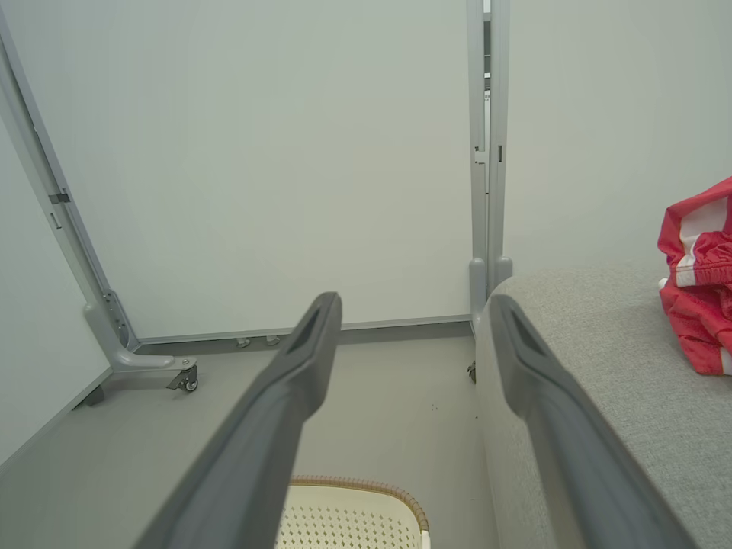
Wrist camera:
[INFO] the spot at pixel (468, 418)–the spot at pixel (415, 312) distance (inches): 12.5
[INFO] which farther the spot at pixel (85, 155) or the spot at pixel (468, 418): spot at pixel (85, 155)
[INFO] the spot at pixel (127, 465) to the spot at pixel (85, 155) dist (inches): 27.3
[INFO] the spot at pixel (435, 180) observed depth (inches): 33.2
[INFO] the spot at pixel (580, 75) depth (inches): 28.3
[INFO] the spot at pixel (127, 465) distance from lens (inches): 31.1
[INFO] viewer distance to the spot at pixel (521, 258) (inches): 35.0
[INFO] the spot at pixel (415, 312) depth value (inches): 38.8
